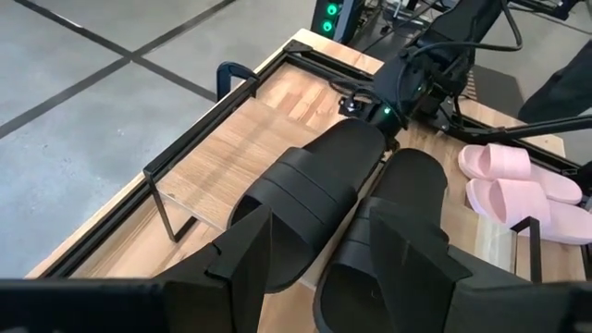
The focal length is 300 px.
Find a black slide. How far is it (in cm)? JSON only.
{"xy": [309, 185], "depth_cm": 29.8}
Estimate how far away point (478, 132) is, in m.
0.679
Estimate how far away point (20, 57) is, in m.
1.880
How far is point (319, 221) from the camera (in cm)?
28.3
